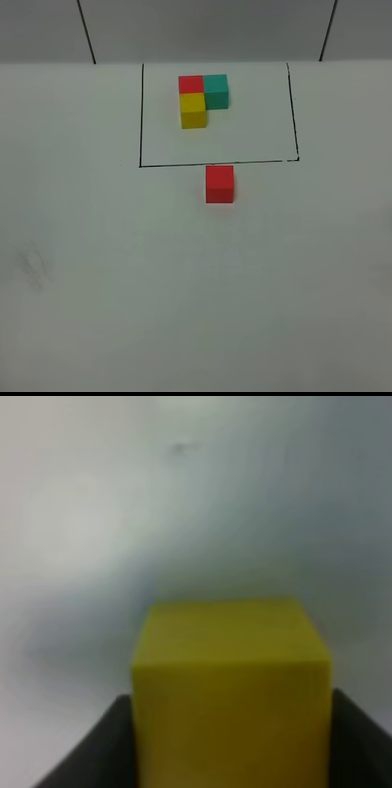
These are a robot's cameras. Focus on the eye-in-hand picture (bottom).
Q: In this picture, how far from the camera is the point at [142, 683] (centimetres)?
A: approx. 9.7 cm
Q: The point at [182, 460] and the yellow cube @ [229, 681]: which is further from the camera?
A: the point at [182, 460]
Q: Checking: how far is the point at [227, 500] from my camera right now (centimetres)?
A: approx. 12.6 cm
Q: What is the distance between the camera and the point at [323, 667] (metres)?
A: approx. 0.095 m
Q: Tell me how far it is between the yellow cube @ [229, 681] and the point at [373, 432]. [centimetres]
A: approx. 8.4 cm
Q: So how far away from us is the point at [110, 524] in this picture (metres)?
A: approx. 0.128 m
